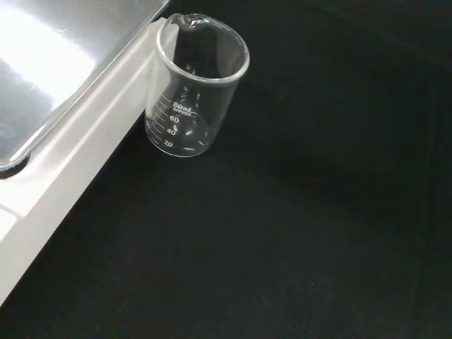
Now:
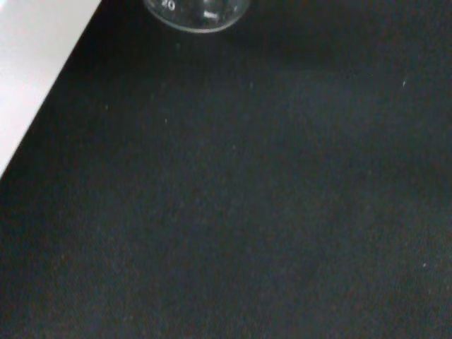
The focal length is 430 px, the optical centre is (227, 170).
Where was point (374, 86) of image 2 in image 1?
[295, 175]
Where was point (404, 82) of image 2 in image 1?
[313, 176]
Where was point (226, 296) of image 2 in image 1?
[193, 282]
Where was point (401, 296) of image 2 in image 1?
[297, 297]
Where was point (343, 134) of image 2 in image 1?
[273, 200]
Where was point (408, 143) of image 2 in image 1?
[312, 210]
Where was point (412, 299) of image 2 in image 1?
[304, 300]
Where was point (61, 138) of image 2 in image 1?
[108, 181]
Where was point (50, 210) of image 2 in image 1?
[98, 220]
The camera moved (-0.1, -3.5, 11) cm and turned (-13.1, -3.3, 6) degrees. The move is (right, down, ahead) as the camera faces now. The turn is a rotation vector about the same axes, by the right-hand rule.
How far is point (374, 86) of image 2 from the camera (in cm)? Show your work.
Match in image 1: (295, 175)
Lens distortion: small
Corrected for the turn = (295, 175) rotated by (13.1, 3.3, -6) degrees = (318, 66)
Parallax in x = 318 - 374 = -56 px
Pixels from centre = 318 - 227 = 91 px
Depth = (focal length * move right - pixels from centre * move ahead) / parallax = (430 * (-0.1) - 91 * 11) / (-56) = (-43 - 1001) / (-56) = -1044 / (-56) = 18.6 cm
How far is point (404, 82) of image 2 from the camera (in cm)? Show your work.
Match in image 1: (313, 176)
Lens distortion: small
Corrected for the turn = (313, 176) rotated by (13.1, 3.3, -6) degrees = (337, 65)
Parallax in x = 337 - 404 = -67 px
Pixels from centre = 337 - 227 = 110 px
Depth = (focal length * move right - pixels from centre * move ahead) / parallax = (430 * (-0.1) - 110 * 11) / (-67) = (-43 - 1210) / (-67) = -1253 / (-67) = 18.7 cm
